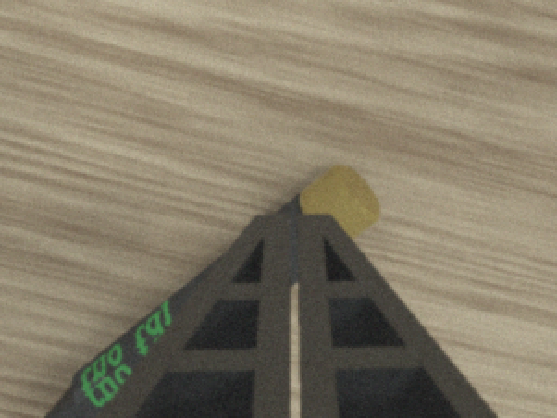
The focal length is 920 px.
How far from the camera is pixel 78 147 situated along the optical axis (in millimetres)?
170

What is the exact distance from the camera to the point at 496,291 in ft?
0.60

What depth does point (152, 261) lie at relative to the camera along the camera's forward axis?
0.18 meters

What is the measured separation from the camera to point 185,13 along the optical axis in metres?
0.15

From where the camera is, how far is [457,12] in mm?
154

